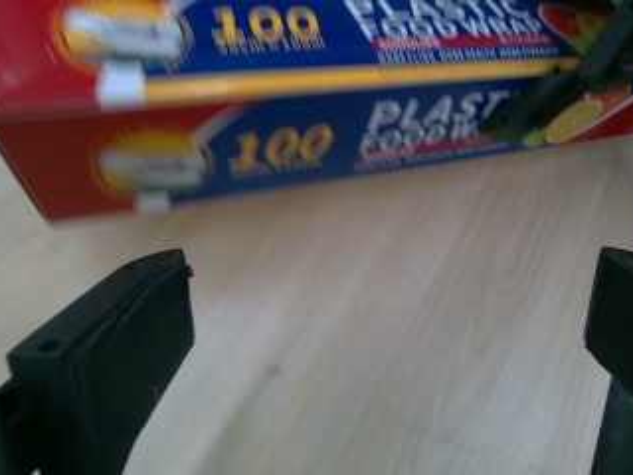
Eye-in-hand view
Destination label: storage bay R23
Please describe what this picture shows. The picture shows two red and blue boxes of plastic food wrap on a light wood-grain surface, with dark gripper parts visible at the left and right edges.
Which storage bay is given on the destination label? The destination label gives storage bay R23.
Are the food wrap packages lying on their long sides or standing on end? The packages are lying on their long sides.
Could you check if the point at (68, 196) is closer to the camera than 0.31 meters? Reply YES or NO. YES
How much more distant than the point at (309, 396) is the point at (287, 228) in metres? Around 0.034 meters
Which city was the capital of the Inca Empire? Cusco was the capital of the Inca Empire.
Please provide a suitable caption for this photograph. Two colourful boxes of plastic food wrap rest on a pale wooden surface before a dark gripper.
